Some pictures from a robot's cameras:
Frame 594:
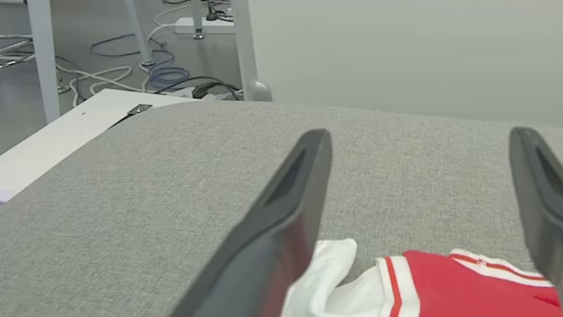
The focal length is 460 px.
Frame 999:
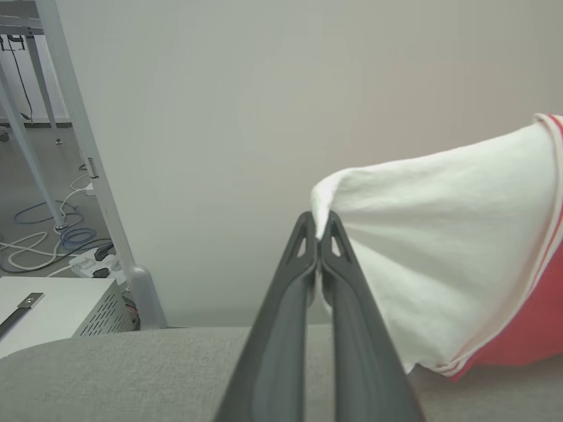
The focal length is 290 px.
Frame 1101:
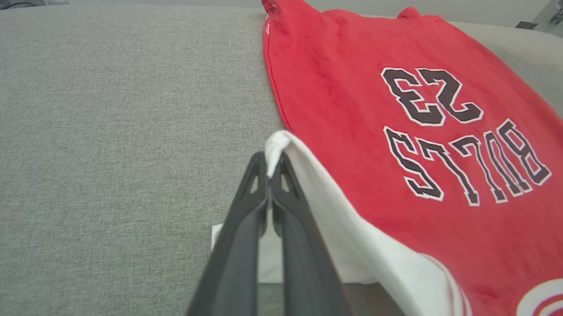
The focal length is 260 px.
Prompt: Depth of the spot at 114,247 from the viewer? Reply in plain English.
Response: 15 centimetres.

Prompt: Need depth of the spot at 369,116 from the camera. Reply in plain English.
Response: It's roughly 24 centimetres from the lens.

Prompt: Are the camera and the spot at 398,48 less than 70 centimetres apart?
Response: Yes.

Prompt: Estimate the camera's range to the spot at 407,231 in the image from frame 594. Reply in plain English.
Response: That's 30 centimetres.

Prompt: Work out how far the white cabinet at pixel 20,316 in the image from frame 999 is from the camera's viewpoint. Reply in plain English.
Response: Its depth is about 55 centimetres.

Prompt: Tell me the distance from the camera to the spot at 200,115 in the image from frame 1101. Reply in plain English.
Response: That's 21 centimetres.

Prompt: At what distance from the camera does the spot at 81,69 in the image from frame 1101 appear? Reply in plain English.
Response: About 22 centimetres.

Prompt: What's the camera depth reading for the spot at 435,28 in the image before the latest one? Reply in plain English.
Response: The camera is 30 centimetres from the spot at 435,28 in the image before the latest one.

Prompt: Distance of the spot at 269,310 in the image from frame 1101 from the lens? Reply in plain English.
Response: Estimated at 15 centimetres.

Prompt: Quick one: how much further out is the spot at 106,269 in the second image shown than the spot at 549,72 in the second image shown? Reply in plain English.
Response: Roughly 55 centimetres farther from the camera.

